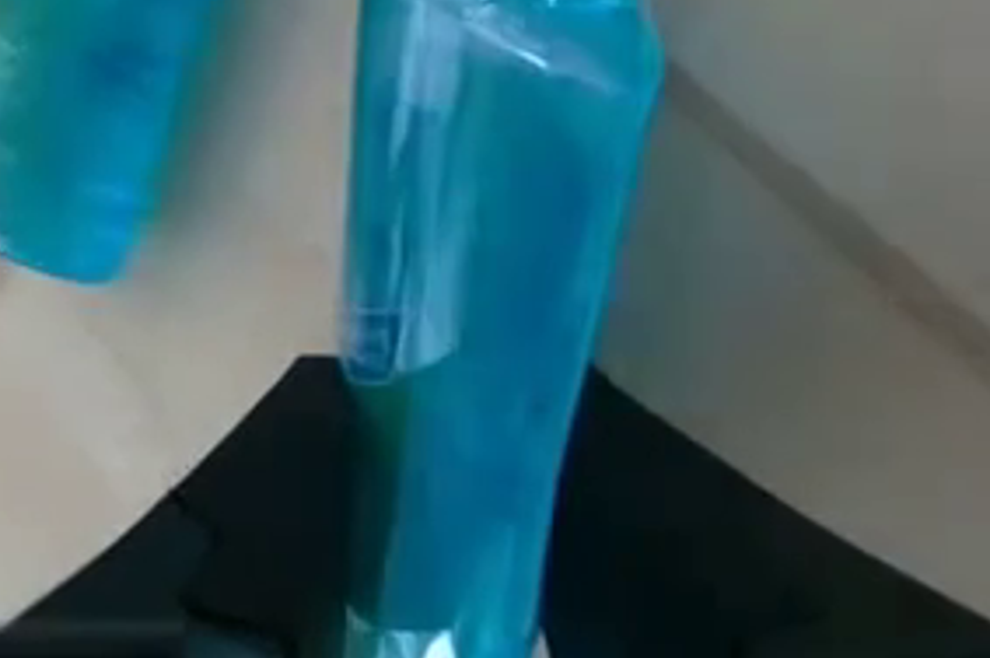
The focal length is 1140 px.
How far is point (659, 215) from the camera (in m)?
0.11
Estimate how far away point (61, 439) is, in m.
0.16
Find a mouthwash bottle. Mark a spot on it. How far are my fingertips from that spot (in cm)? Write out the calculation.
Where the fingertips would meet: at (438, 403), depth: about 10.9 cm
Mouthwash bottle: at (512, 50), depth: about 8.1 cm
Forward = object depth - fingertip depth = 8.1 - 10.9 = -2.8 cm
Right of the fingertips: about 0.3 cm
Down from the fingertips: about -3.0 cm
Distance = sqrt(forward^2 + right^2 + down^2) = sqrt((-2.8)^2 + 0.3^2 + (-3.0)^2) = 4.1 cm
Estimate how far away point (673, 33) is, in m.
0.11
